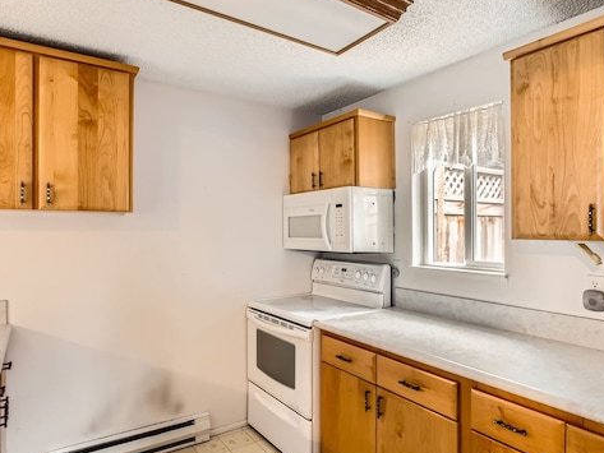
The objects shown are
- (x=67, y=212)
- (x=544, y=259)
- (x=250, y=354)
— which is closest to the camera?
(x=544, y=259)

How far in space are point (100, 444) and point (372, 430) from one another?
1.62 meters

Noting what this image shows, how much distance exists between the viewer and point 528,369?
58.0 inches

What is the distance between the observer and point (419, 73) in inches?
96.2

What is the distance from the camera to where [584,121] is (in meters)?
1.48

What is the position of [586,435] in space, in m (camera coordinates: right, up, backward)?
(0.86, -0.63, -1.18)

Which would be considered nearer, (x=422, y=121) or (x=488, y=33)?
(x=488, y=33)

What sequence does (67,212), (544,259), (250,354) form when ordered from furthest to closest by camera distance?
(250,354)
(67,212)
(544,259)

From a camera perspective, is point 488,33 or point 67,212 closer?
point 488,33

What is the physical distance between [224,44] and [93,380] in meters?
2.07

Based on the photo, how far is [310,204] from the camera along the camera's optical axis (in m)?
2.80

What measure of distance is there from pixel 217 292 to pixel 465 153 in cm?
184

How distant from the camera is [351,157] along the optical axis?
2.55 metres

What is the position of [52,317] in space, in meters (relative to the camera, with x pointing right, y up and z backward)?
(-1.41, -0.52, -2.27)

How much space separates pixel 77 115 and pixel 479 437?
2.35 m

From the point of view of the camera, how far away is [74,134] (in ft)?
6.75

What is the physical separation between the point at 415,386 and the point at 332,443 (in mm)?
766

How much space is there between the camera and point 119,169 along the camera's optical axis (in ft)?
7.14

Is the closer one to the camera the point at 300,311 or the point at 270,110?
the point at 300,311

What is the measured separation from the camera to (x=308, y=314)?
2435 millimetres

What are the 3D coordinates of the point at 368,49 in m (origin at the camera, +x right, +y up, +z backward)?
(0.35, 0.93, -2.10)

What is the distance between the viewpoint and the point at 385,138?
266cm

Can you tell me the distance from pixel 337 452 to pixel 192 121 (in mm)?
2240
